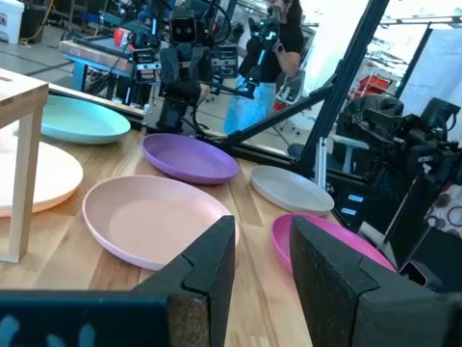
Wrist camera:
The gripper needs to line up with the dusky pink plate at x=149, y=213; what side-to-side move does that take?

13.4 cm left

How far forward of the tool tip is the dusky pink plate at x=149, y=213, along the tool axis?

29.3 cm

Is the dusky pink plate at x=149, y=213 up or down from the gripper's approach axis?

down

